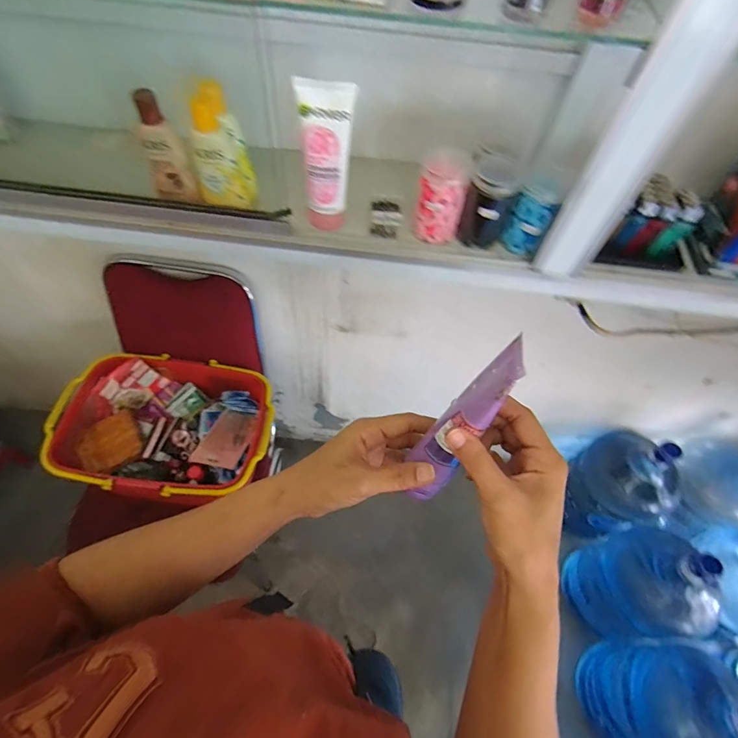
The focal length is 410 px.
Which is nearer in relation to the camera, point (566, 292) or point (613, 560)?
point (566, 292)

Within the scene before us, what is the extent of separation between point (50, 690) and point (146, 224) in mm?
461

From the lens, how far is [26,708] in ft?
0.558

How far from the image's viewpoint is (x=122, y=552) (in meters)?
0.311

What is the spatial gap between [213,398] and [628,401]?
1129mm

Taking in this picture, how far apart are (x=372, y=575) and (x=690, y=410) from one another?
1088 mm

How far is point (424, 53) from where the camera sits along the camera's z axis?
1.662 ft

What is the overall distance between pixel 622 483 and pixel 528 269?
1076mm

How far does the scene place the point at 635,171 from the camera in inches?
15.07

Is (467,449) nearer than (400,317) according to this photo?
Yes

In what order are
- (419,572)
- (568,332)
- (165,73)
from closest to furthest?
1. (165,73)
2. (568,332)
3. (419,572)

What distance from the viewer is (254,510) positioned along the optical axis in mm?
321

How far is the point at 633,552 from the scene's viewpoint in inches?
44.99

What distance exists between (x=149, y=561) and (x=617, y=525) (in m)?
1.432

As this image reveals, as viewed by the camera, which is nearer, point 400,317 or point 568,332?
point 400,317

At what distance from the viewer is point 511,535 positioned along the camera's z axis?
27.0 cm

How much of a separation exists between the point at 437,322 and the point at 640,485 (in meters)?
0.842

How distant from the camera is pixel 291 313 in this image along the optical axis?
0.967 meters

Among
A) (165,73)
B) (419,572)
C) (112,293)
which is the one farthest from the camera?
(419,572)

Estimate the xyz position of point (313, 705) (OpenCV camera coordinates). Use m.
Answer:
(-0.035, 0.209, 0.247)

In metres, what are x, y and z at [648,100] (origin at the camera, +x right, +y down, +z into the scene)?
(0.227, -0.218, 0.340)

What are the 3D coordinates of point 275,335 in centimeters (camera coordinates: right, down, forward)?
(-24.6, -8.6, 106.0)

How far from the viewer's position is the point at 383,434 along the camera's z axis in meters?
0.340
